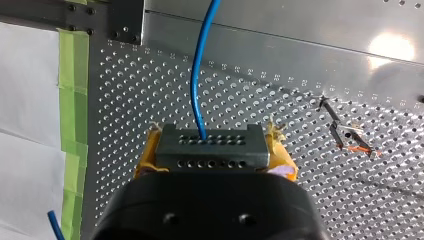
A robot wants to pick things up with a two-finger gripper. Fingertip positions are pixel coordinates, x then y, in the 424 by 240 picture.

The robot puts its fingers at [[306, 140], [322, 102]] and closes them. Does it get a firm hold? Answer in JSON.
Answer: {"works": false, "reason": "slips"}

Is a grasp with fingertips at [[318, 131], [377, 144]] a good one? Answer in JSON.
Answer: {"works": true}

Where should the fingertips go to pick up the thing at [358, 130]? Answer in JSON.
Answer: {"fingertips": [[340, 151], [358, 113]]}

